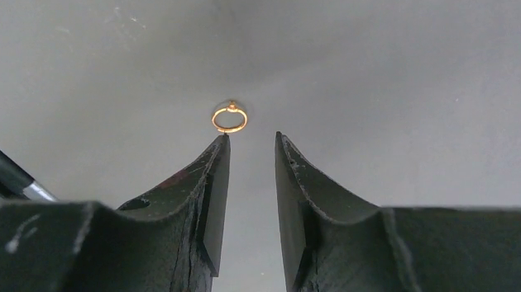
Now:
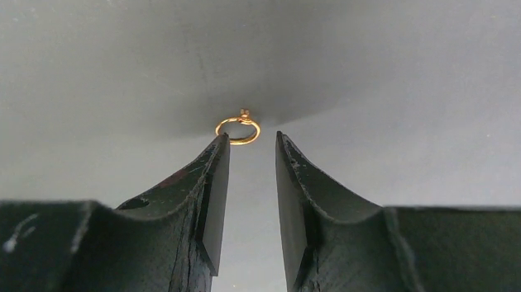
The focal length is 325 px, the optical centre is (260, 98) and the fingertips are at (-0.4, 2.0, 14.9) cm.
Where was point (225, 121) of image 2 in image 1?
[218, 112]
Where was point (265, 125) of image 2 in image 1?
[251, 114]
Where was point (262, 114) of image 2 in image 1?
[248, 104]
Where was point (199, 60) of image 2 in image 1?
[188, 65]
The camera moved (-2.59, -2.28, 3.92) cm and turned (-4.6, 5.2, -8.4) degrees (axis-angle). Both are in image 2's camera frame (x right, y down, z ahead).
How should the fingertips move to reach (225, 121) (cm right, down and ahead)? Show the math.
In image 1: (218, 112)
Lens distortion: small
Without the rotation = (218, 112) rotated by (4.6, -5.2, 8.4) degrees = (188, 77)
Parallax in y = 77 - 121 = -44 px
Pixels from centre = 77 - 98 = -21 px
Depth = (focal length * move down - pixels from centre * move ahead) / parallax = (325 * (-2.28) - (-21) * 3.92) / (-44) = (-741 - (-82.32)) / (-44) = -658.68 / (-44) = 15.0 cm
Right of the camera = (x - centre x) * depth / focal length = (225 - 260) * 15.0 / 325 = -1.6 cm
Down from the camera = (y - centre y) * depth / focal length = (121 - 98) * 15.0 / 325 = 1.1 cm
Offset = (right, down, depth) - fingertips = (-1.6, 1.1, 15.0) - (-0.4, 2.0, 14.9) = (-1.2, -0.9, 0.1) cm
Between the fingers? maybe
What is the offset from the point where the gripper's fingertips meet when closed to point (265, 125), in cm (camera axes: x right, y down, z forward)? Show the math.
In image 1: (251, 114)
Lens distortion: small
Without the rotation = (251, 114) rotated by (4.6, -5.2, 8.4) degrees = (221, 84)
Parallax in x = 221 - 265 = -44 px
Pixels from centre = 221 - 260 = -39 px
Depth = (focal length * move right - pixels from centre * move ahead) / parallax = (325 * (-2.59) - (-39) * 3.92) / (-44) = (-841.75 - (-152.88)) / (-44) = -688.87 / (-44) = 15.7 cm
Right of the camera = (x - centre x) * depth / focal length = (265 - 260) * 15.7 / 325 = 0.2 cm
Down from the camera = (y - centre y) * depth / focal length = (125 - 98) * 15.7 / 325 = 1.3 cm
Offset = (right, down, depth) - fingertips = (0.2, 1.3, 15.7) - (-0.4, 2.0, 14.9) = (0.6, -0.7, 0.8) cm
Between the fingers? maybe
